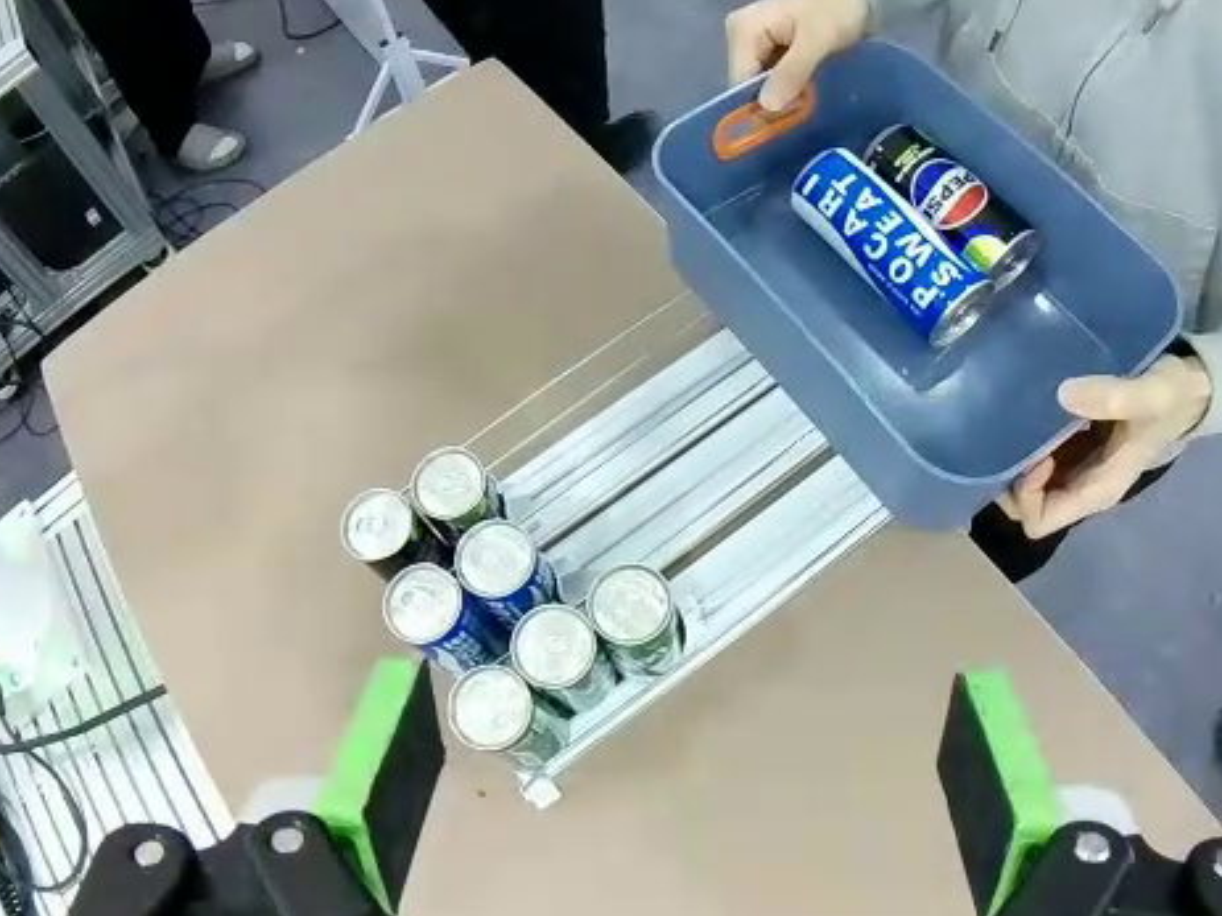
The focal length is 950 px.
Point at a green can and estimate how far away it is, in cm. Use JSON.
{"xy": [632, 603], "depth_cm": 56.8}
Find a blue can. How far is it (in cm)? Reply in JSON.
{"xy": [502, 568], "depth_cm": 57.9}
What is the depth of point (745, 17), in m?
0.56
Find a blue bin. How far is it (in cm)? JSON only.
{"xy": [935, 426], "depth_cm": 54.6}
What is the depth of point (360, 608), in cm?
72.2
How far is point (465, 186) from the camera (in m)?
0.89
